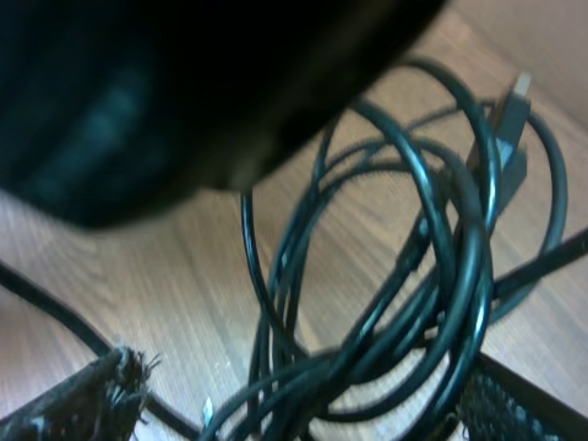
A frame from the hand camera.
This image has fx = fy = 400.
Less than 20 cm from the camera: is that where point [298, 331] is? No
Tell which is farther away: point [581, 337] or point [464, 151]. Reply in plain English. Between point [464, 151] and point [581, 337], the one that lies farther from the camera is point [464, 151].
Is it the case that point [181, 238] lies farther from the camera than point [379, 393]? Yes
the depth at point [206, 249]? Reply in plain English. From the lens, point [206, 249] is about 42.4 cm away.
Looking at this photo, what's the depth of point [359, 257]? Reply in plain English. The camera depth at point [359, 257] is 40.3 cm.
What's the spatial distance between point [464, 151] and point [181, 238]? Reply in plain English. In the real scene, point [464, 151] and point [181, 238] are separated by 32.8 cm, point to point.
